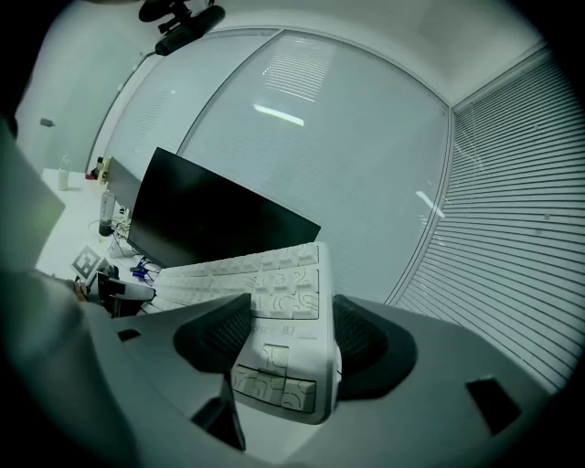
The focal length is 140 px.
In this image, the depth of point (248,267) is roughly 116 mm.
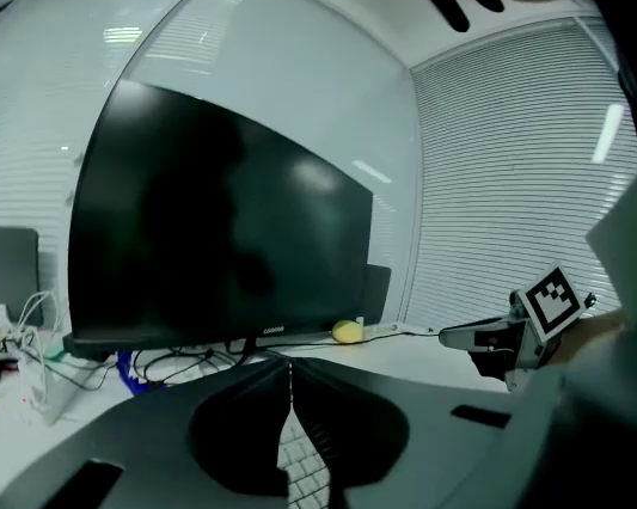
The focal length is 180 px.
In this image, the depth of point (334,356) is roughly 433 mm.
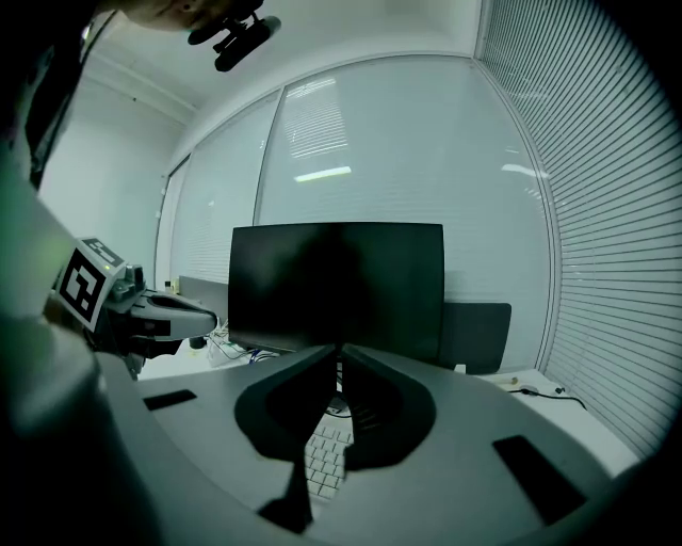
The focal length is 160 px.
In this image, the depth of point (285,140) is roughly 711 mm.
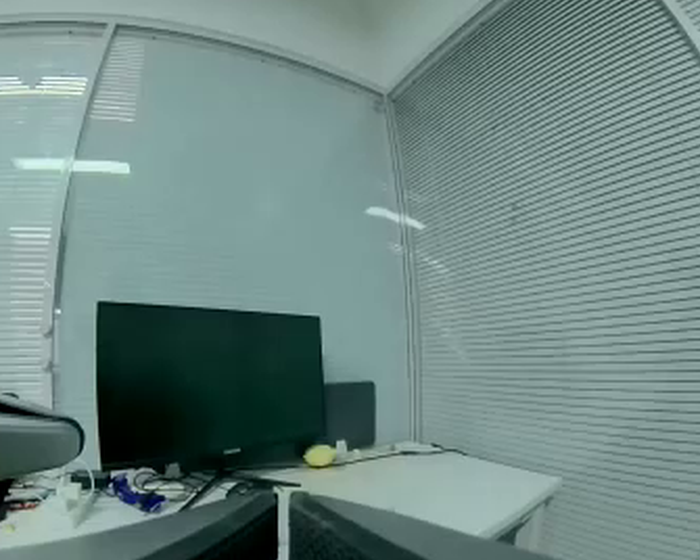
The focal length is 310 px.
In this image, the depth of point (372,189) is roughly 1360 mm.
